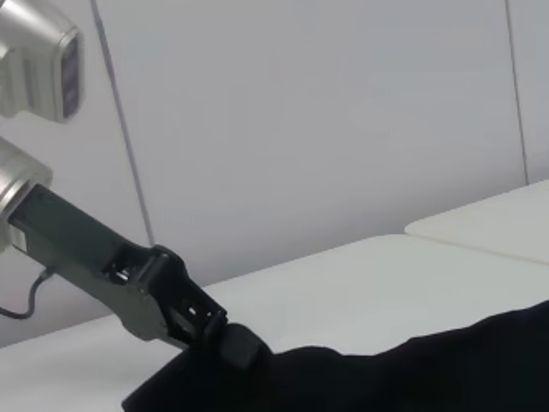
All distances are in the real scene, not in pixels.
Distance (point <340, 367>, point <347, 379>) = 2.1 cm
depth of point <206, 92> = 91.1 cm
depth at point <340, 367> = 56.9 cm
